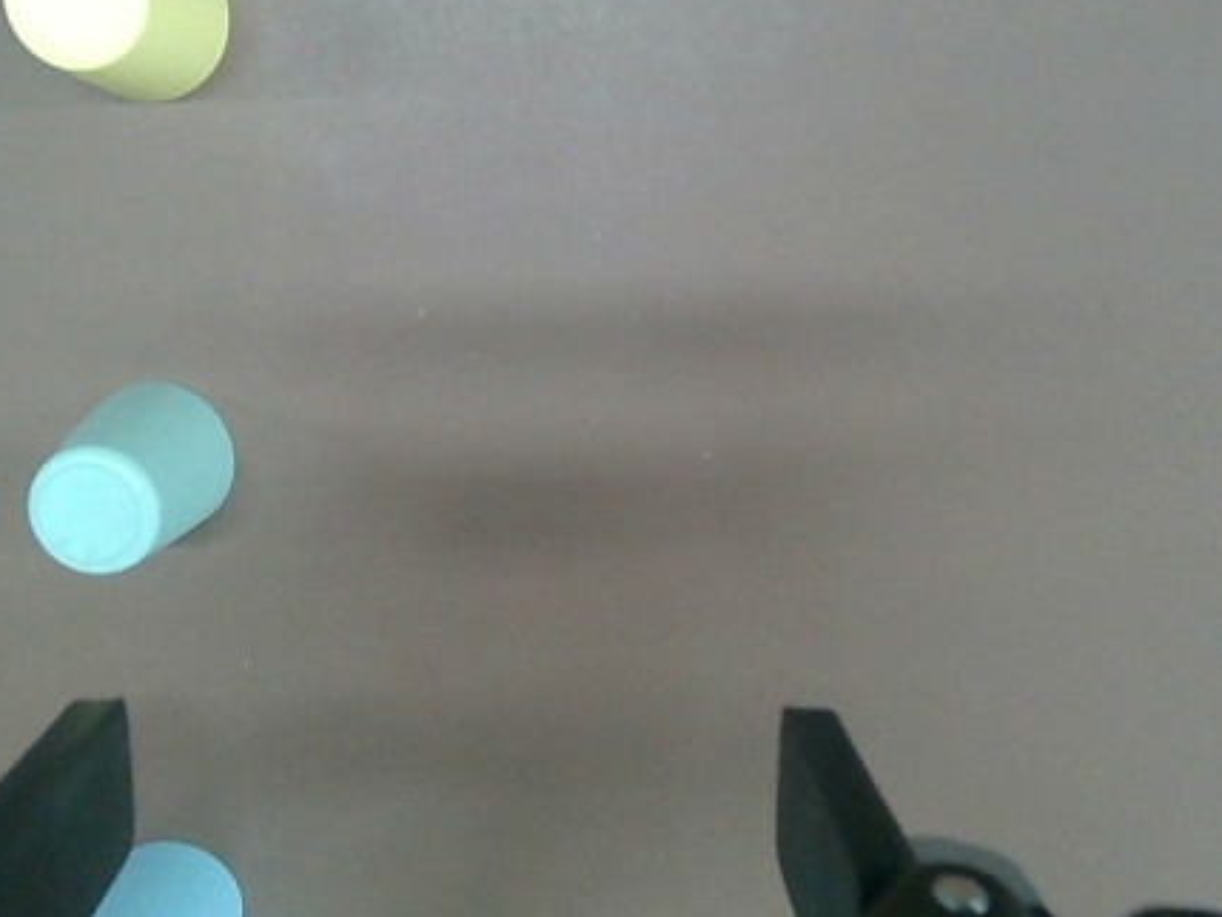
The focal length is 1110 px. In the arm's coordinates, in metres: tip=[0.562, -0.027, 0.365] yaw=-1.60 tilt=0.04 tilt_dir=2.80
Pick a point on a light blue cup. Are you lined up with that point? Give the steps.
Light blue cup: at (143, 468)
Going straight down, the gripper lands at: (518, 341)
Gap right in the image ≈ -0.155 m
Gap up in the image ≈ -0.041 m
Image right, in the arm's axes = (cos(yaw), sin(yaw)) = (cos(-1.60), sin(-1.60)) = (-0.029, -1.000)
Image up, in the arm's axes = (-sin(yaw), cos(yaw)) = (1.000, -0.029)
Move = gap right · image right + gap up · image up = -0.155 · (-0.029, -1.000) + (-0.041) · (1.000, -0.029) = (-0.037, 0.156) m
Goal = tip + move = (0.562, -0.027) + (-0.037, 0.156) = (0.525, 0.129) m
Length of the move = √((-0.037)² + 0.156²) = 0.160 m
Lined up (within 0.02 m)? 0.160 ≥ 0.02, so no
